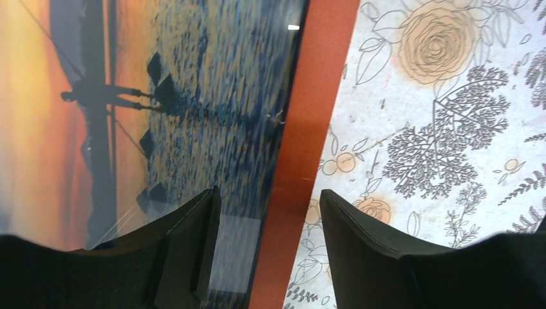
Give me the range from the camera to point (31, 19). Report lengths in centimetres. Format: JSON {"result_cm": 13.3}
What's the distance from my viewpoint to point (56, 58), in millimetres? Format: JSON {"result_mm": 139}
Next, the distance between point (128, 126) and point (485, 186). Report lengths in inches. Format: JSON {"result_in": 8.5}
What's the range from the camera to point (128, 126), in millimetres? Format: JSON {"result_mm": 151}
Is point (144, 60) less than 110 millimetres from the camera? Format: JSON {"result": false}
